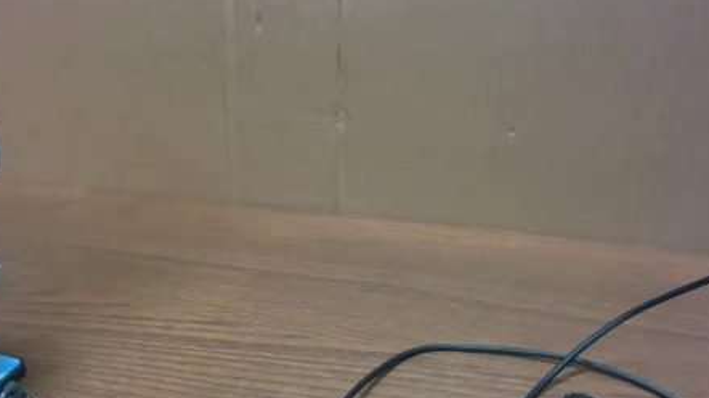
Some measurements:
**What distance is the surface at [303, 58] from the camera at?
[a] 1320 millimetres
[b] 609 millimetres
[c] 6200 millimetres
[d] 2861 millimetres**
b

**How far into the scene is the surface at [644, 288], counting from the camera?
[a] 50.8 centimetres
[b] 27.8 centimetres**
a

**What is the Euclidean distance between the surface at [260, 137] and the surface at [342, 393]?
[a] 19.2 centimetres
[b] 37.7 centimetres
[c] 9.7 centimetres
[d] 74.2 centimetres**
b

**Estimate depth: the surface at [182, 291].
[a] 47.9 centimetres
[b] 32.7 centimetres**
a

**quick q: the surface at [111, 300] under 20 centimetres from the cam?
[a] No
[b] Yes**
a

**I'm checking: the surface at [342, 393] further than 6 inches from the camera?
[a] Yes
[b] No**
a

